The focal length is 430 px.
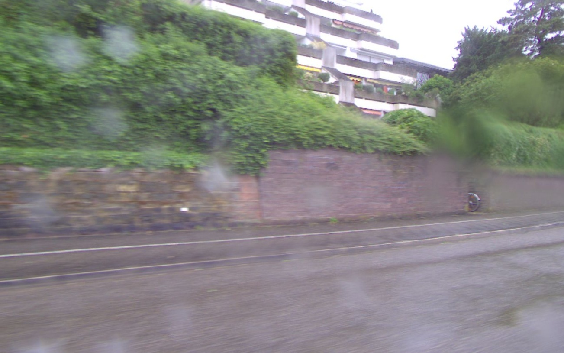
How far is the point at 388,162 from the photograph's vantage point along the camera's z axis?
1365 centimetres

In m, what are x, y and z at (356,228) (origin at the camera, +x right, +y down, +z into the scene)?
(1.72, 1.17, 10.12)

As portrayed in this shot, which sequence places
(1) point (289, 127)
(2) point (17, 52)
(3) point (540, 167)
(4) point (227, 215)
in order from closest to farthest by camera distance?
(2) point (17, 52) → (4) point (227, 215) → (1) point (289, 127) → (3) point (540, 167)

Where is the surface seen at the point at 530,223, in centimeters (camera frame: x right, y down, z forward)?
(713, 129, 1296)

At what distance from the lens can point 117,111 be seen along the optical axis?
934 cm

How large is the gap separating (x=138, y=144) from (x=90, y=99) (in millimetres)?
1410

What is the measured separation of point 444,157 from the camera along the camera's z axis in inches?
754

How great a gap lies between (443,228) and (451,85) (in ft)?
112

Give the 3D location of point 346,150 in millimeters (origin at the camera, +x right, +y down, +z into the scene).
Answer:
(1851, -732, 12577)

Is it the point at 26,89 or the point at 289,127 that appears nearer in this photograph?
the point at 26,89

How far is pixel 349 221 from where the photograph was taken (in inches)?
456

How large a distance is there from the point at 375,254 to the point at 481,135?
11.9 meters

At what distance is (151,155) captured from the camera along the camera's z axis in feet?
30.1

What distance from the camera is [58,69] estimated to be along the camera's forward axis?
8.59 metres

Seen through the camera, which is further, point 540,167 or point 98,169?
point 540,167

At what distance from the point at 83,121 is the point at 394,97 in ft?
89.6

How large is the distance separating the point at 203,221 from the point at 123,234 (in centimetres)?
190

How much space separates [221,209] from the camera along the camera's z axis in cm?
1008

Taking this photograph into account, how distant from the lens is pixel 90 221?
8.31m

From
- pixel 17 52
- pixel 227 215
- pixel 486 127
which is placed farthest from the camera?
pixel 486 127

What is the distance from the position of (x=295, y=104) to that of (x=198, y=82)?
2724 mm

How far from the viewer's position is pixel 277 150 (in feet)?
36.2

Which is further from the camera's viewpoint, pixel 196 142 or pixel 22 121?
pixel 196 142
